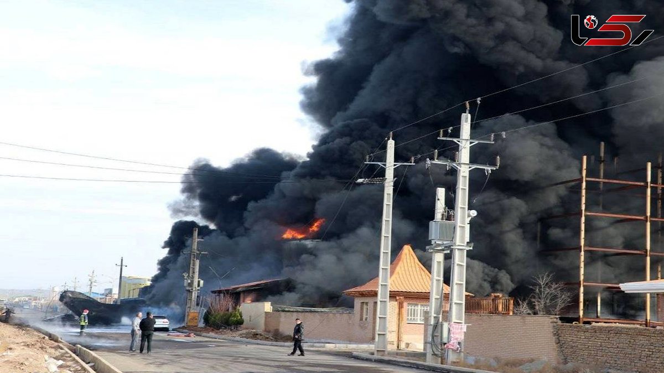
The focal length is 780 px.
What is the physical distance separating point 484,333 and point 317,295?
1314 inches

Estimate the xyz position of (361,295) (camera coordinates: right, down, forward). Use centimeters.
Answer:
(172, 636, 4553)

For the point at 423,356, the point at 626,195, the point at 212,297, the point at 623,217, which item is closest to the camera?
the point at 423,356

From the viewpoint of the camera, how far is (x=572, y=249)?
5300cm

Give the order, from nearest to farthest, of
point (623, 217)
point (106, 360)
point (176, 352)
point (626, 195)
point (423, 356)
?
point (106, 360), point (176, 352), point (423, 356), point (623, 217), point (626, 195)

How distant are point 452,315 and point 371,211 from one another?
44.7m

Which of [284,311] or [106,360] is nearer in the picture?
[106,360]

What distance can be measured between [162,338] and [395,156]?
124 ft

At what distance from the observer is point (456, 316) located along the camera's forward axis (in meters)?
29.4

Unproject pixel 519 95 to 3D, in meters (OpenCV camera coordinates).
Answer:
(18.15, -8.80, 75.62)

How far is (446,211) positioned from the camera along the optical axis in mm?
32438

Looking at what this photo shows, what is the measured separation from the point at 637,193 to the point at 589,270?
7.62 meters

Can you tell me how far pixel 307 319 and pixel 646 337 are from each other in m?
30.4

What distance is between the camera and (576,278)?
60594 mm

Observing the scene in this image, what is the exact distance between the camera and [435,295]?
31.2m

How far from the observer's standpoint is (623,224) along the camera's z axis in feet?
199

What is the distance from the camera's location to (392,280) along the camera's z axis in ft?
144

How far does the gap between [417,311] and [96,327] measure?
3672 cm

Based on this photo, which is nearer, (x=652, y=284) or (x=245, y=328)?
(x=652, y=284)

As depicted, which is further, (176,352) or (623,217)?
(623,217)

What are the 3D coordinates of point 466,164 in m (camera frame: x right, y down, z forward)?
(5.29, -0.88, 30.72)

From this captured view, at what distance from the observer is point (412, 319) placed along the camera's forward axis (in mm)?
43656

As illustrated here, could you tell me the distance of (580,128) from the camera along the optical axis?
7338 centimetres
